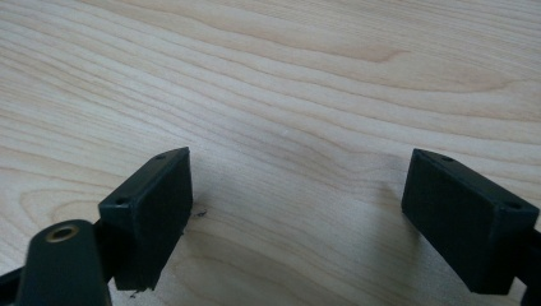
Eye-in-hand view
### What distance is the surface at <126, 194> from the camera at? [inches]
about 2.4 in

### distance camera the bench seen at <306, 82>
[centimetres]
about 12.9 cm

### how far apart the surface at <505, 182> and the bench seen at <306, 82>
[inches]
about 3.5 in

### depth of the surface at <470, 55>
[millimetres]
about 137 mm

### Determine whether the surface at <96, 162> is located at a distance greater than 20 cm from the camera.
no

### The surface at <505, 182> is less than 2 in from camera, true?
no

